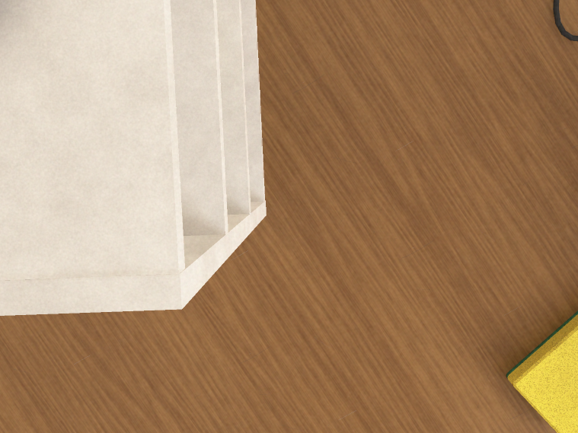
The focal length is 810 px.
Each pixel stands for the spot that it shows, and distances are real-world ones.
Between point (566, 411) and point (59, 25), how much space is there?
59.9cm

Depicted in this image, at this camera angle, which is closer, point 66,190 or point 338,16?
point 66,190

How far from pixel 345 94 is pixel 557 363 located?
31.1 centimetres

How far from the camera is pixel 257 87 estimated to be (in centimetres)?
73.9

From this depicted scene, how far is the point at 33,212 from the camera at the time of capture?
1.022 ft

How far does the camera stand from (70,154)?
0.309 m

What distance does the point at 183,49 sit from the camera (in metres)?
0.449

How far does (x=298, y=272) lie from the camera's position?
0.765 metres

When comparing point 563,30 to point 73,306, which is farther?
point 563,30

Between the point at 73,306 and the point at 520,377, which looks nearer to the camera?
the point at 73,306

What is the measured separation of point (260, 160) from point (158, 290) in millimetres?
441

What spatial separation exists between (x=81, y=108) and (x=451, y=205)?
1.651ft

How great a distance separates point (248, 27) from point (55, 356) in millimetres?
365

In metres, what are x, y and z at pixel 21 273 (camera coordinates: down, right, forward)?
(0.022, -0.104, 0.314)

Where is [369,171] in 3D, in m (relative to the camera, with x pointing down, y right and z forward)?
(-0.042, 0.075, 0.754)

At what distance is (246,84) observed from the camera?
73.9cm

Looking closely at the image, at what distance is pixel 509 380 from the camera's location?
74.8cm

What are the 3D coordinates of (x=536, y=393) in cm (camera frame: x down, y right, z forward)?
(16.0, 22.4, 73.2)

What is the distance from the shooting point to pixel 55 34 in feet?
1.002

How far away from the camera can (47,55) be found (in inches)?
12.06

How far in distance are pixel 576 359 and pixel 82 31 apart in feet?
1.892
